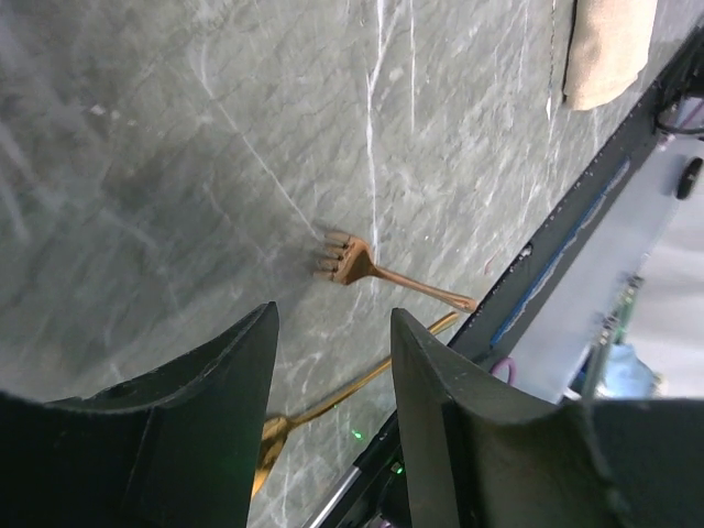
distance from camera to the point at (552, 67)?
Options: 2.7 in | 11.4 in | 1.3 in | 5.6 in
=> 11.4 in
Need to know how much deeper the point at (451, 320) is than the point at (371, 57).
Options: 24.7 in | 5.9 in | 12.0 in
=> 5.9 in
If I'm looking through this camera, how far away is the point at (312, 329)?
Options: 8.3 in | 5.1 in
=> 8.3 in
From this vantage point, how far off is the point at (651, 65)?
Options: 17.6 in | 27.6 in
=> 17.6 in
